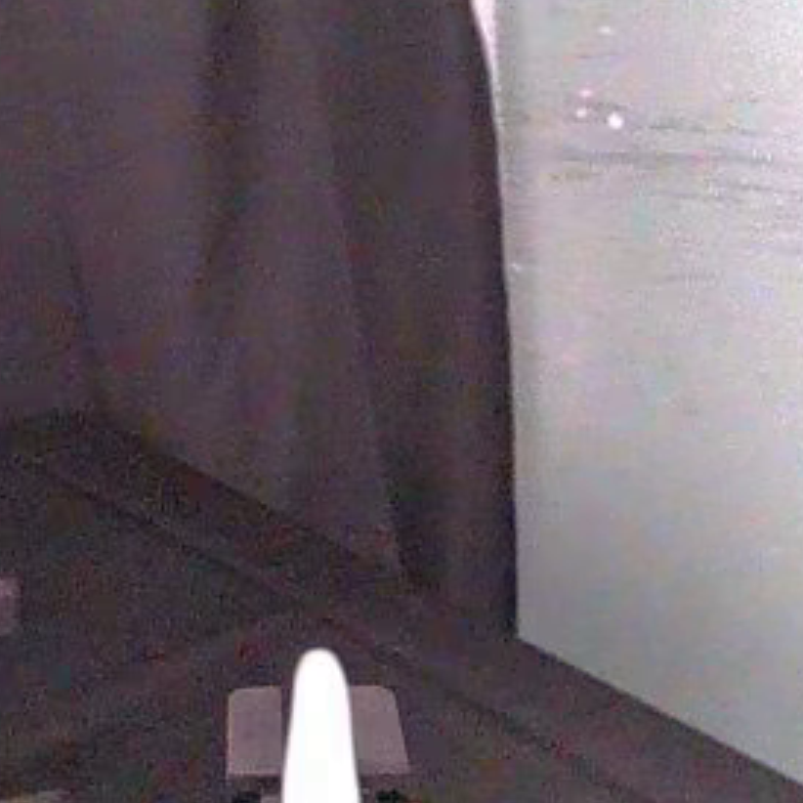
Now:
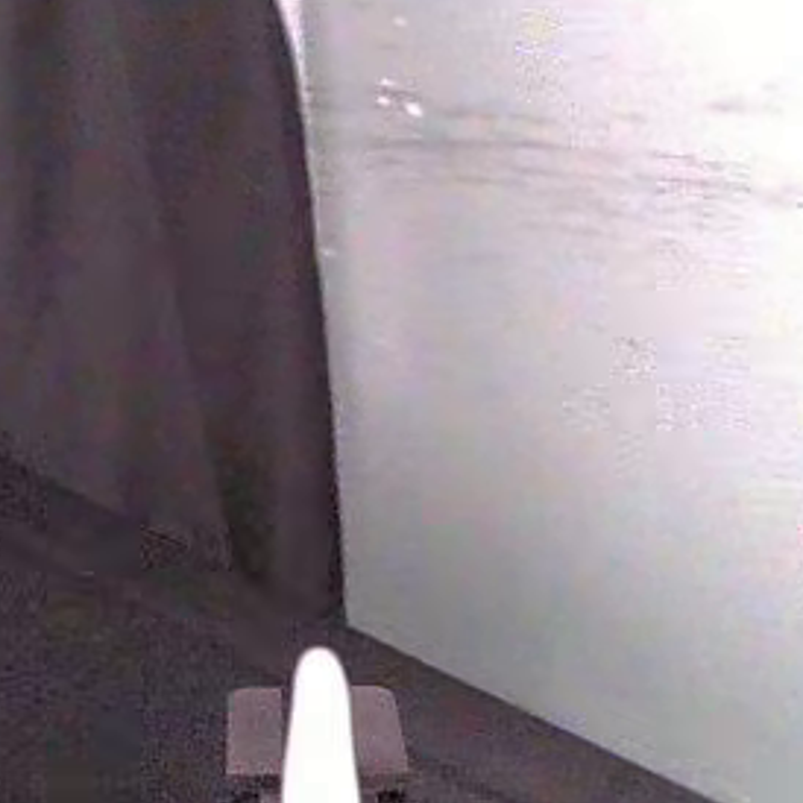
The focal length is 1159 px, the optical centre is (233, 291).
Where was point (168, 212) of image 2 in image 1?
[351, 219]
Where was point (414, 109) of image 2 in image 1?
[616, 121]
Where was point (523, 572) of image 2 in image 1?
[714, 603]
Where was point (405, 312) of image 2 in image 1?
[595, 327]
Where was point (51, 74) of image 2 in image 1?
[240, 78]
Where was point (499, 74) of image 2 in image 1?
[713, 84]
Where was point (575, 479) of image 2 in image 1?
[779, 509]
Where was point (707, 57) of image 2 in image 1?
out of view
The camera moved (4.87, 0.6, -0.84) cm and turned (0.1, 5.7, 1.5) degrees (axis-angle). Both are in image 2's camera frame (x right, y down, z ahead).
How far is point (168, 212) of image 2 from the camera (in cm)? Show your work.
Same point in image 1: (351, 219)
Lens distortion: small
Without the rotation = (351, 219) rotated by (-0.1, -5.7, -1.5) degrees = (233, 220)
Disparity in x = 233 - 168 = 65 px
Pixels from centre = 233 - 233 = 0 px
Depth = (focal length × move right - pixels from centre × move ahead) / disparity = (1159 × 4.87 - 0 × (-0.84)) / 65 = (5644.33 - 0) / 65 = 5644.33 / 65 = 86.8 cm
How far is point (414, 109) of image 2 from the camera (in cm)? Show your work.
Same point in image 1: (616, 121)
Lens distortion: small
Without the rotation = (616, 121) rotated by (-0.1, -5.7, -1.5) degrees = (487, 119)
Disparity in x = 487 - 414 = 73 px
Pixels from centre = 487 - 233 = 254 px
Depth = (focal length × move right - pixels from centre × move ahead) / disparity = (1159 × 4.87 - 254 × (-0.84)) / 73 = (5644.33 - (-213.36)) / 73 = 5857.69 / 73 = 80.2 cm
